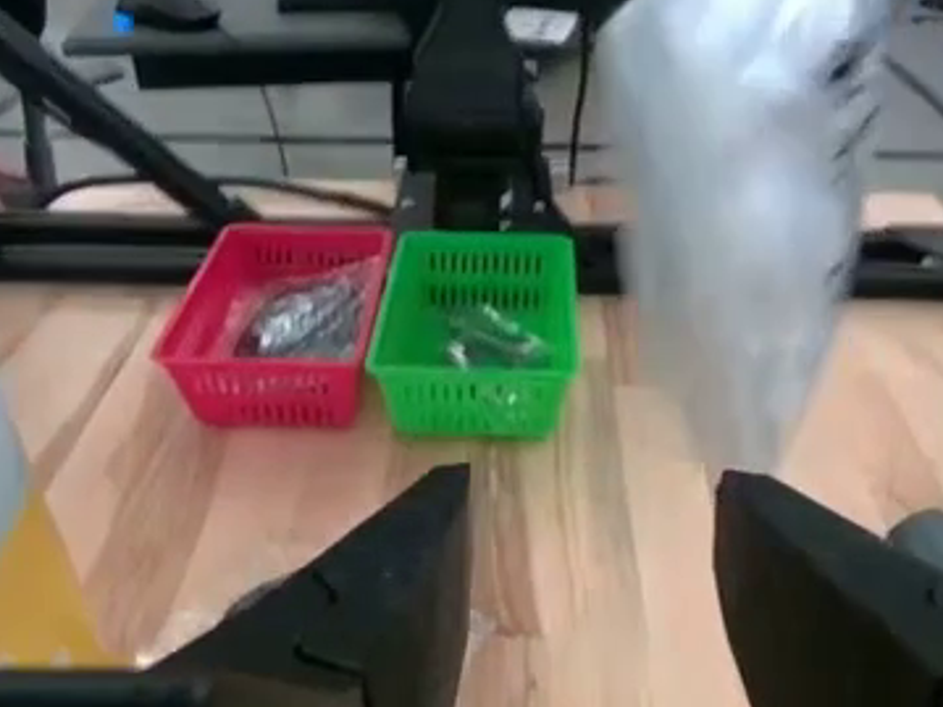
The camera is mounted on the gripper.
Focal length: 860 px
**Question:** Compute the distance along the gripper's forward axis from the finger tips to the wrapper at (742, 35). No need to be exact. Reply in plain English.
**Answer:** I'd say 2cm.

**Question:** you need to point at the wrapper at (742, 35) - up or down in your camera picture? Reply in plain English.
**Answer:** Up.

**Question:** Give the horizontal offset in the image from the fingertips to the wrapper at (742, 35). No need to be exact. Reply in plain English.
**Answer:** About 2cm to the right, I think.

